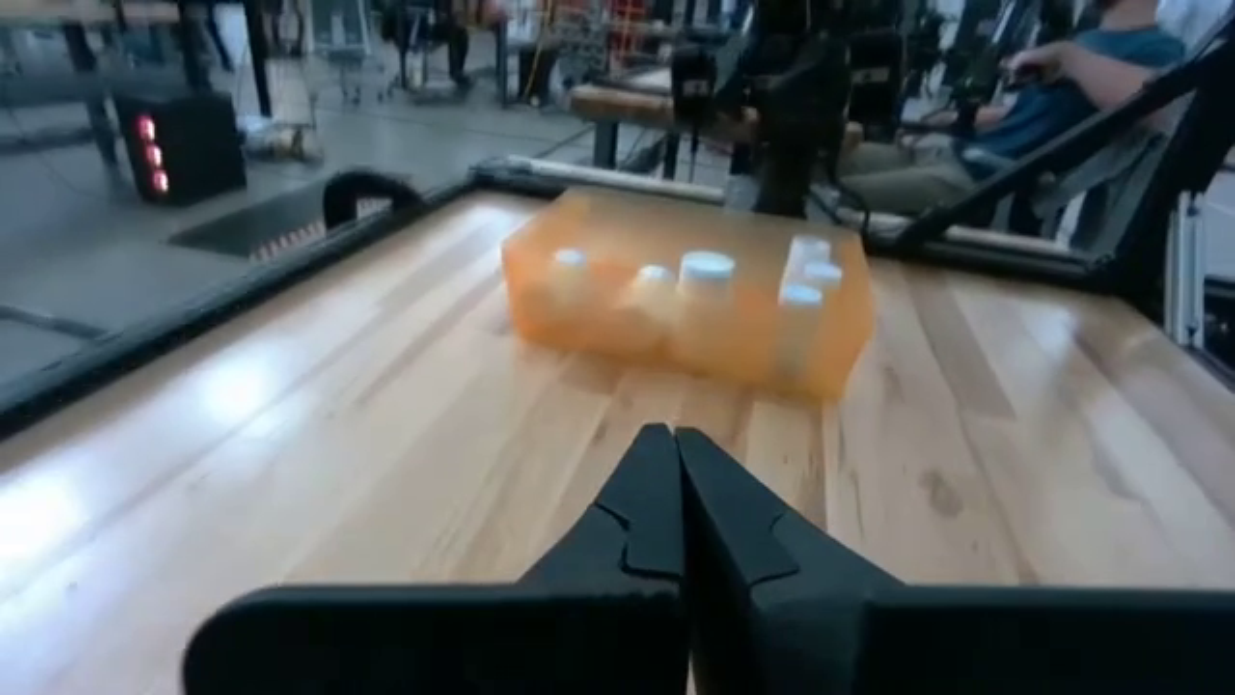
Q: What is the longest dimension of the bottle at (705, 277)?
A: Taking its longest dimension, the bottle at (705, 277) measures about 76 mm.
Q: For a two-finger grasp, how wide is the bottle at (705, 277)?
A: The width across the bottle at (705, 277) works out to 33 mm.
